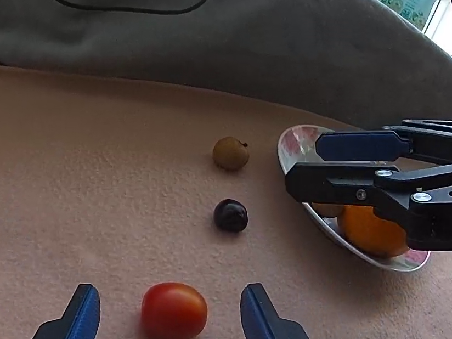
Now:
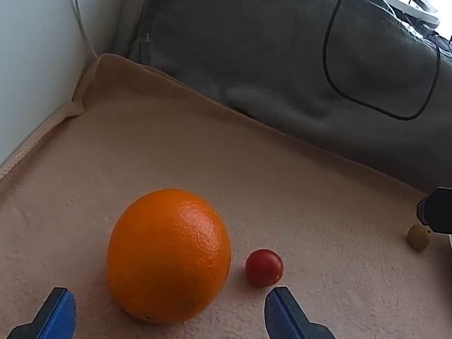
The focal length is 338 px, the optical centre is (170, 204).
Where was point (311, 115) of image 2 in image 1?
[68, 41]
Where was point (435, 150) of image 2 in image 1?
[248, 43]
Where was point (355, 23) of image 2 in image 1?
out of view
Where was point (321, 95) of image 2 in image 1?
[73, 16]
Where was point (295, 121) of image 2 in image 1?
[50, 54]
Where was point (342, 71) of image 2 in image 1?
out of view
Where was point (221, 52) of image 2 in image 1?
out of view
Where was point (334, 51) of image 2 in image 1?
out of view
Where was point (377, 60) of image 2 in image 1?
out of view
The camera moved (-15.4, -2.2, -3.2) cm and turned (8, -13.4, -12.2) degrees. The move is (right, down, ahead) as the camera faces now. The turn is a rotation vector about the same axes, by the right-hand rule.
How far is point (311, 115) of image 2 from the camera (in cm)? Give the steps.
Match in image 1: (68, 41)
Lens distortion: too large to triangulate
Depth ≈ 34.4 cm
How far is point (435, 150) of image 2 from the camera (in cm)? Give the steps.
Match in image 1: (248, 43)
Lens distortion: too large to triangulate
Depth ≈ 31.5 cm
